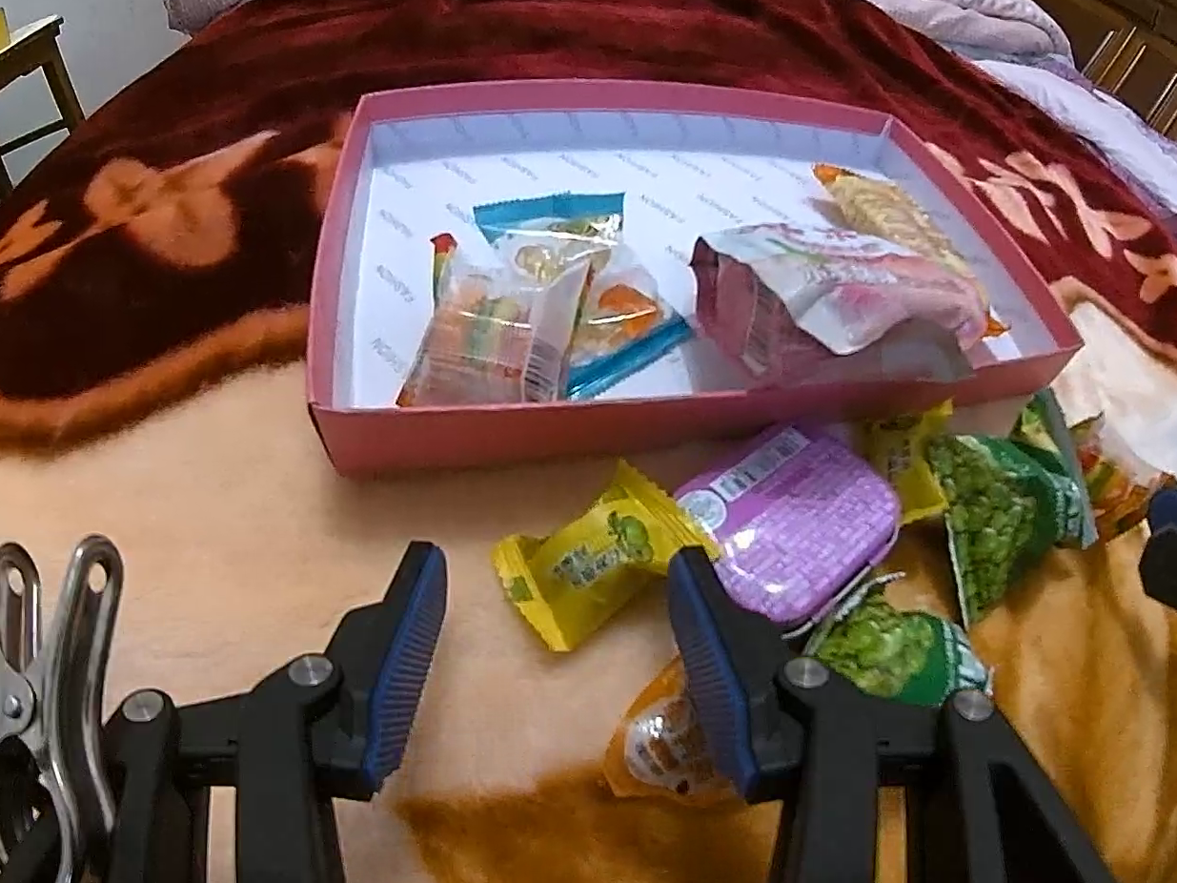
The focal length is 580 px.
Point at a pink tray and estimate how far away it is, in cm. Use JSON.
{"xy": [482, 429], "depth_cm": 13.6}
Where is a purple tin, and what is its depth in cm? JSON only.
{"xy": [790, 523], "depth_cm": 13.1}
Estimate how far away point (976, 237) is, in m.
0.22
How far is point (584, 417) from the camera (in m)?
0.14
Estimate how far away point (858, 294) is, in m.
0.12
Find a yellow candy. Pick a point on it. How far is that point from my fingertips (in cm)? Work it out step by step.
Where the fingertips would meet: pixel (551, 560), depth ~ 13.1 cm
Yellow candy: pixel (598, 552), depth ~ 12.4 cm
Forward = object depth - fingertip depth = 12.4 - 13.1 = -0.7 cm
Right of the fingertips ~ 1.0 cm
Down from the fingertips ~ -0.4 cm
Straight-line distance = sqrt(forward**2 + right**2 + down**2) = sqrt((-0.7)**2 + 1.0**2 + (-0.4)**2) = 1.3 cm
